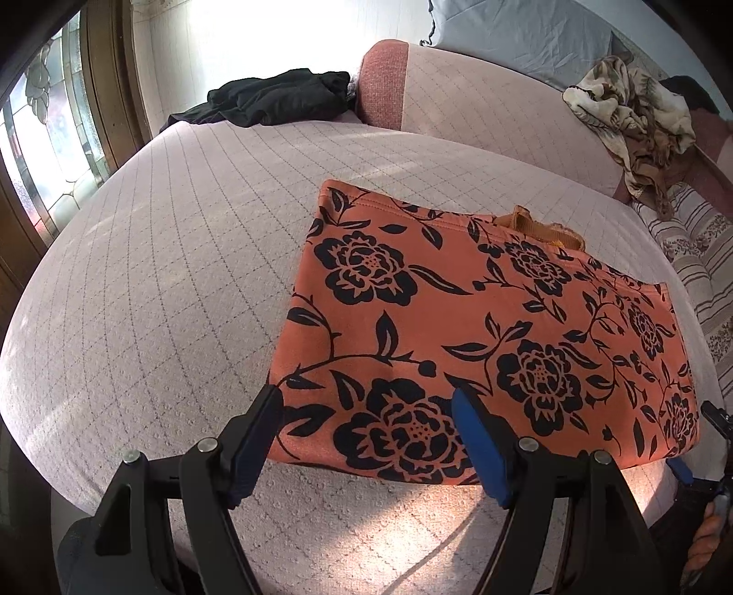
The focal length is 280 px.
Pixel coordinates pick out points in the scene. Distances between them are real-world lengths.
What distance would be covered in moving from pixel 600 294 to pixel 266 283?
32.6 cm

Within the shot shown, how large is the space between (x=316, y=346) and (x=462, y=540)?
0.497 feet

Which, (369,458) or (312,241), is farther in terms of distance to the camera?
(312,241)

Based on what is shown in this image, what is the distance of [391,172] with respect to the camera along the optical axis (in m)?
0.348

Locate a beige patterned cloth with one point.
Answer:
(637, 110)

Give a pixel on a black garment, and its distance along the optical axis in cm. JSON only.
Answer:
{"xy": [275, 96], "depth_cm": 38.7}

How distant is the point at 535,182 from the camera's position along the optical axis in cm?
40.4

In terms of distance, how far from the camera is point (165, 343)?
0.172 meters

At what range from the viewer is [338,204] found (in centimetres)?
23.5

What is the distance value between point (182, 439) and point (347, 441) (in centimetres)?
10.8

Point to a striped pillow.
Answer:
(701, 256)

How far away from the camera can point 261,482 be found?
0.437 ft

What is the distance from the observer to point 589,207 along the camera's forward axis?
394mm

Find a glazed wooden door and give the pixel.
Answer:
(51,128)

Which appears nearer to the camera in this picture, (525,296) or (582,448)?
(582,448)

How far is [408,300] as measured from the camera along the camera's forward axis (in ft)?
0.629

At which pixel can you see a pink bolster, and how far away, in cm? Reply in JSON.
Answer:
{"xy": [481, 96], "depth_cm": 42.3}

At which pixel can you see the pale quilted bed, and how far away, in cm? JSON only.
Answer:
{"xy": [174, 284], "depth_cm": 20.5}

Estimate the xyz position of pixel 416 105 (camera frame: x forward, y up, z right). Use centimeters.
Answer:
(45.9, 43.3, 10.5)

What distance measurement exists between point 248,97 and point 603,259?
704 millimetres

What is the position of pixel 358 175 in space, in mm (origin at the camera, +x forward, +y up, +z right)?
(336, 182, -10)

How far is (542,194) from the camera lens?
0.377 meters

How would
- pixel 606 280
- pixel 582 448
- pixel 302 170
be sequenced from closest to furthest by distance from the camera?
1. pixel 582 448
2. pixel 606 280
3. pixel 302 170
